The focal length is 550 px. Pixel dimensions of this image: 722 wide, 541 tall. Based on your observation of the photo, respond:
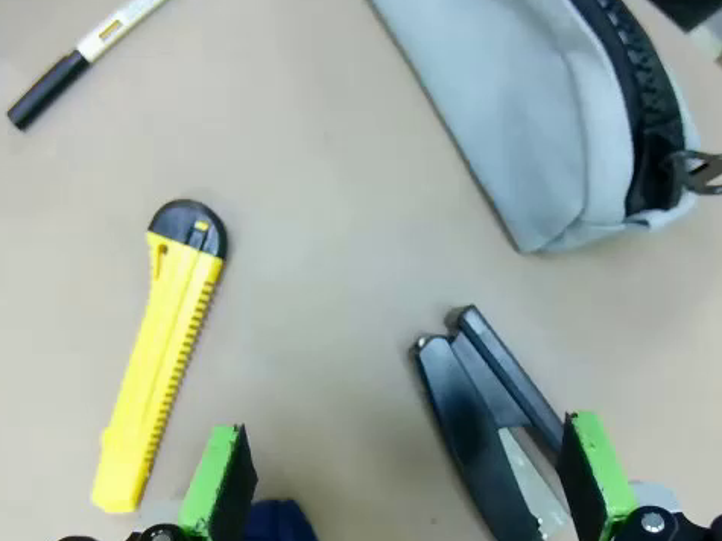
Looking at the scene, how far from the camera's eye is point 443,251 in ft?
0.838

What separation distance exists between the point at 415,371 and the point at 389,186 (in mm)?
86

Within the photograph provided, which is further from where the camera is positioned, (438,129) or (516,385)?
(438,129)

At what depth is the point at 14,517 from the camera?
21.8 cm

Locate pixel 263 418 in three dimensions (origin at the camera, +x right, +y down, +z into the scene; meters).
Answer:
(-0.043, 0.065, 0.237)

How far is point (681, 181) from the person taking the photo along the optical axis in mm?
187

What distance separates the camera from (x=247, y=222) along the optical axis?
0.249 meters

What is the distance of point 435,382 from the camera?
0.763 feet

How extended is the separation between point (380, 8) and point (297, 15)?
43 mm

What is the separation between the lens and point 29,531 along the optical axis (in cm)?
21.8

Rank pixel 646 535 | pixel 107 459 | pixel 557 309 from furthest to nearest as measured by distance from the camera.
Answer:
pixel 557 309
pixel 107 459
pixel 646 535

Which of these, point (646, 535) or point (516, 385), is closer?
point (646, 535)

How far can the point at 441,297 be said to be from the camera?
252 millimetres

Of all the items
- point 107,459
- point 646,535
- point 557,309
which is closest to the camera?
point 646,535

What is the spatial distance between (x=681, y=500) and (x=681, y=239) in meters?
0.144

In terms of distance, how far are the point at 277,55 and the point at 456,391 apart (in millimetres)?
182

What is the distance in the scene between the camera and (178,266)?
0.231 metres

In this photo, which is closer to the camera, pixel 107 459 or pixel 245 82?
pixel 107 459

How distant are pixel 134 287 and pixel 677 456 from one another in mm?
288

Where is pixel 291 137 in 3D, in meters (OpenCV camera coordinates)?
(-0.033, -0.063, 0.256)

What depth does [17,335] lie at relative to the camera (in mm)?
231

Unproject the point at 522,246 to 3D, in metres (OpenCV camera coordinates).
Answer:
(0.076, -0.011, 0.254)

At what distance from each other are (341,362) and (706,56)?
297 millimetres
